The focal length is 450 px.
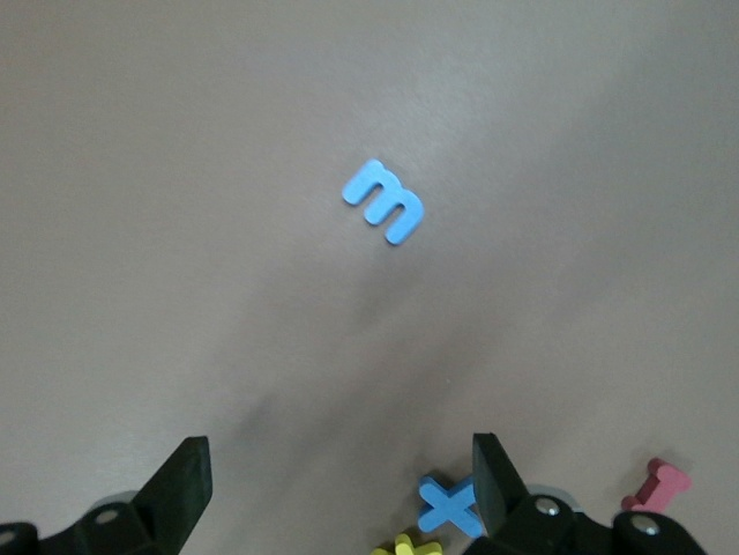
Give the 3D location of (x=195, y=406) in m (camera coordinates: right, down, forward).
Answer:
(-0.090, 0.065, 0.228)

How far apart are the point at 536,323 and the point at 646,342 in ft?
0.176

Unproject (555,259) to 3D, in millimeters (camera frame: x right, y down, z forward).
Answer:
(88, -9, 213)

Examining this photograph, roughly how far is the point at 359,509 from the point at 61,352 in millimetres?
174

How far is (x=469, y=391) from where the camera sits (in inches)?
8.68

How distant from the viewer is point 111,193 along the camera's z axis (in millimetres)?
220

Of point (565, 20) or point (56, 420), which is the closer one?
point (565, 20)

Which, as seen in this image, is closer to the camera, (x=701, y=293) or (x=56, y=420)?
(x=701, y=293)

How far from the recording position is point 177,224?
0.220m

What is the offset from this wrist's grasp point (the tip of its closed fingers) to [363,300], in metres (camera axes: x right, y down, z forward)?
(0.007, -0.050, 0.055)

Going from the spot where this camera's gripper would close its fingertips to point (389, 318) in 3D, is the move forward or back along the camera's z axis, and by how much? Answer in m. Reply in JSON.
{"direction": "forward", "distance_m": 0.055}

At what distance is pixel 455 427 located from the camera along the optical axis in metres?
0.222

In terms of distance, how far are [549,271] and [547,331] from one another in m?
0.029

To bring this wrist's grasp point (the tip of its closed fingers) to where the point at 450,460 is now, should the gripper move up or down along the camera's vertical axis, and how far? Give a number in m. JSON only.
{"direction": "down", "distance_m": 0.031}

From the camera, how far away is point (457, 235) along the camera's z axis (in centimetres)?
21.4

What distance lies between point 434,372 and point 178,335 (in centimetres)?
13.0

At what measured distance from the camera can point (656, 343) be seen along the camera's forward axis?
214 millimetres

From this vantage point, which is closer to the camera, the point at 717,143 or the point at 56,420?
the point at 717,143

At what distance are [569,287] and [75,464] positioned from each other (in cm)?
26.9

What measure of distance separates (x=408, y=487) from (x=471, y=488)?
3.2 cm

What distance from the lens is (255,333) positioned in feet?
0.732

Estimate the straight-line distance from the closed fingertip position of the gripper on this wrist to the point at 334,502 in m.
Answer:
0.086

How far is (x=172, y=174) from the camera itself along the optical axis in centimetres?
21.8

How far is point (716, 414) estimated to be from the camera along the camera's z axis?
21.5 centimetres

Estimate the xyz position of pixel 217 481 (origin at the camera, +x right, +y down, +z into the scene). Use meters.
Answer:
(-0.080, 0.105, 0.231)
